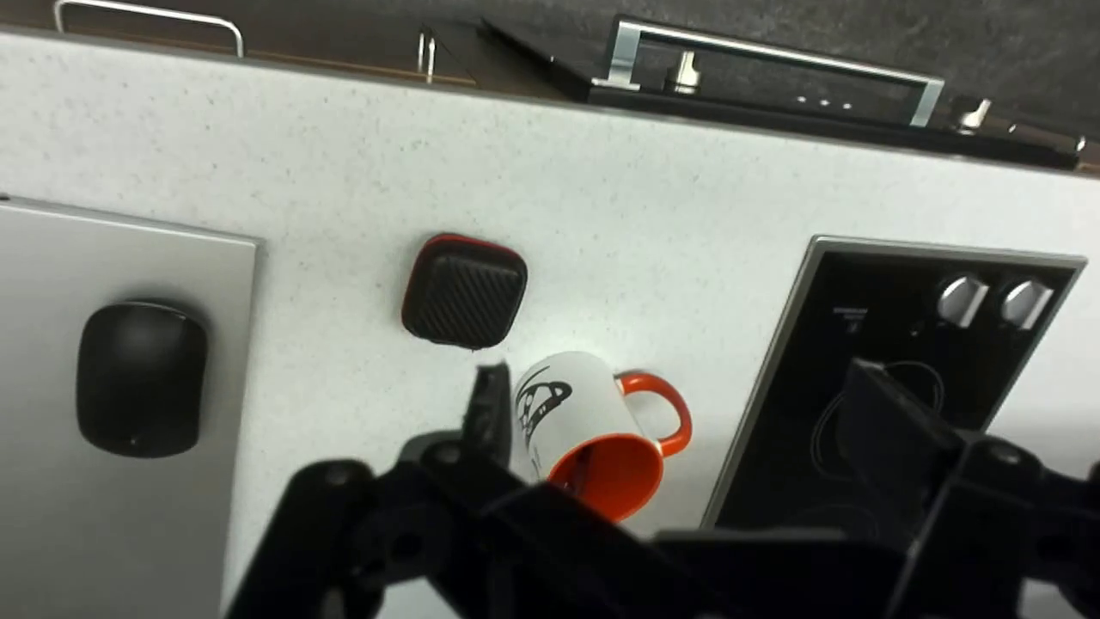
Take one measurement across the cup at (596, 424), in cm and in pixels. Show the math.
Physical size ~ 12.1 cm
Edges: (520, 378), (662, 465)
Apparent size = sqrt((662 - 520)**2 + (465 - 378)**2) = 167 px
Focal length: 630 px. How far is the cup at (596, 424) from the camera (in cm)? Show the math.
Distance from the camera = focal length * physical size / apparent size = 630 * 12.1 / 167 = 45.6 cm
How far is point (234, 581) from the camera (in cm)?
50.4
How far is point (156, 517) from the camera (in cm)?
43.4
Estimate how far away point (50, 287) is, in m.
0.350
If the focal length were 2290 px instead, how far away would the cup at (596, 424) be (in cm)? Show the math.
Distance from the camera = focal length * physical size / apparent size = 2290 * 12.1 / 167 = 165.9 cm
